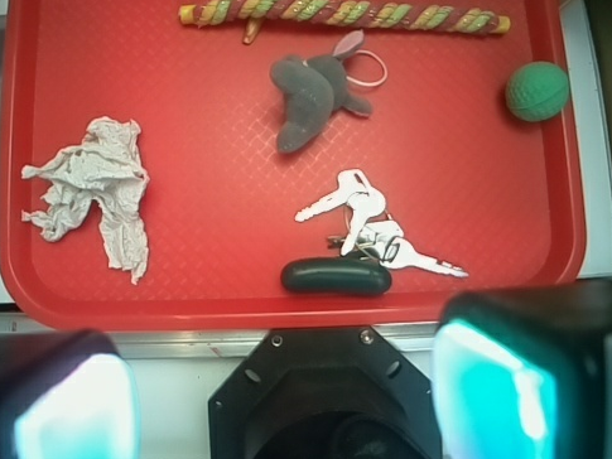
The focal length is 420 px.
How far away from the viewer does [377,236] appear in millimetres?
300

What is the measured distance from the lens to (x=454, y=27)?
1.000 ft

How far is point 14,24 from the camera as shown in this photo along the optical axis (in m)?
0.284

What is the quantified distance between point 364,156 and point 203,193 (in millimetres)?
120

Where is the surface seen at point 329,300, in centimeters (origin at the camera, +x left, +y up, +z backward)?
(-1.7, -4.9, -29.2)

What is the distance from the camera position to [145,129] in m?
0.299

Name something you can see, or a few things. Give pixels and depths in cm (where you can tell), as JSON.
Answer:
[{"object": "striped twisted rope", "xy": [347, 13]}, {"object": "dimpled red tray", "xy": [155, 278], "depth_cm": 29.5}]

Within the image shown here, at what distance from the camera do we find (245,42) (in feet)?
0.993

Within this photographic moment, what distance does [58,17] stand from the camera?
0.298 metres

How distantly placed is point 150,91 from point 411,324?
0.255m

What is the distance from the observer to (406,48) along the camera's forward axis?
31.0 centimetres

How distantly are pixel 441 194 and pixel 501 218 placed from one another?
0.160 ft

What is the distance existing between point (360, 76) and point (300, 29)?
0.058 m

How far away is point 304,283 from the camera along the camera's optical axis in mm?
282

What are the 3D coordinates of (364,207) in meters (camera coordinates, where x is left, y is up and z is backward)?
(-0.042, 0.016, -0.301)
